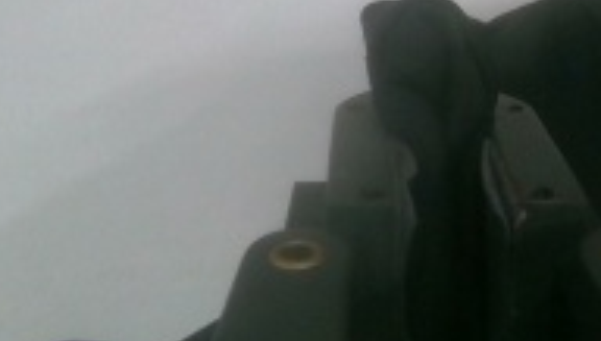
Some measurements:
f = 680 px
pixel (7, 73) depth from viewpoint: 14 cm
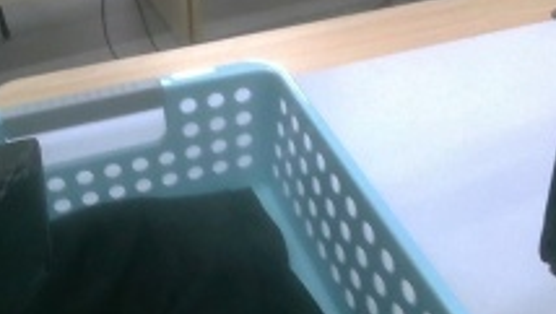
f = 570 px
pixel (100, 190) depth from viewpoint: 30 cm
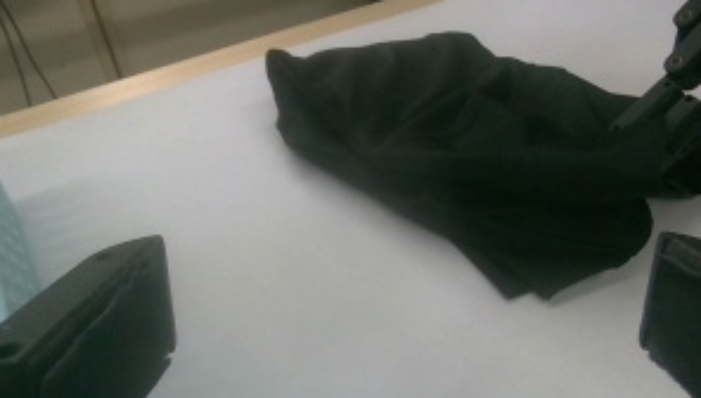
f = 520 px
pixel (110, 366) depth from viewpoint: 7 cm
